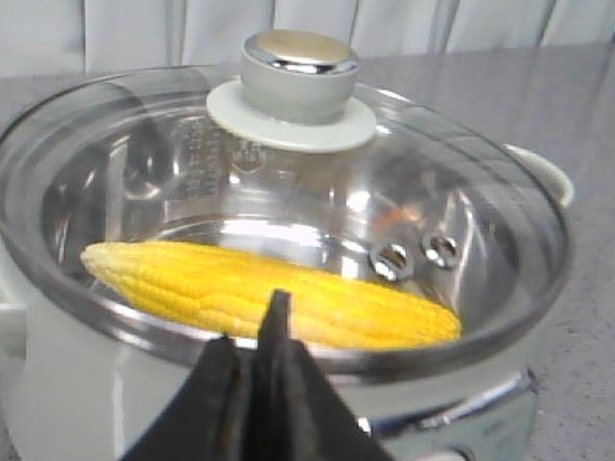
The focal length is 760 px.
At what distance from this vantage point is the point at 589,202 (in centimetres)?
63.4

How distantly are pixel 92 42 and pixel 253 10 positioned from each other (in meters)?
0.169

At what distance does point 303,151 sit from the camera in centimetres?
28.7

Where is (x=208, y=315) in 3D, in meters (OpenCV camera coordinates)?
(-0.039, 0.034, 0.301)

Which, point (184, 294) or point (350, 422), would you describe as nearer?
point (350, 422)

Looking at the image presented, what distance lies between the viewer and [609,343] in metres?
0.485

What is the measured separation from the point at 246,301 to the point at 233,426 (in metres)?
0.206

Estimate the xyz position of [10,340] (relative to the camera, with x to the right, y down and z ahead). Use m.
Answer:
(-0.107, 0.040, 0.270)

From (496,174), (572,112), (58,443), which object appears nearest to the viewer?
(58,443)

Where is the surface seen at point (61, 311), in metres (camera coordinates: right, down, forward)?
(-0.081, 0.027, 0.248)

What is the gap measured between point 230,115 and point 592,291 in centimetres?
33.5

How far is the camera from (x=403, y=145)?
0.402 m

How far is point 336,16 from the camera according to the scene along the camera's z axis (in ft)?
2.668

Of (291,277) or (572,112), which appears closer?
(291,277)

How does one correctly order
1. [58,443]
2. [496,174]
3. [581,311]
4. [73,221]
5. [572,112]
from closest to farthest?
[58,443] < [73,221] < [496,174] < [581,311] < [572,112]

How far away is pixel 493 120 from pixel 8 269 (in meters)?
0.569

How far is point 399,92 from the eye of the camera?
0.778m

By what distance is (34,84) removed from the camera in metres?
0.691

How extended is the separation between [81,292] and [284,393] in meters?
0.158

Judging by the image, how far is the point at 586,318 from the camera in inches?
19.82

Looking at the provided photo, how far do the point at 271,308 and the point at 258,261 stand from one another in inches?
7.88

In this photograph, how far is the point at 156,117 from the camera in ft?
1.304

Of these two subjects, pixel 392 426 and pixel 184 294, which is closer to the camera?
pixel 392 426
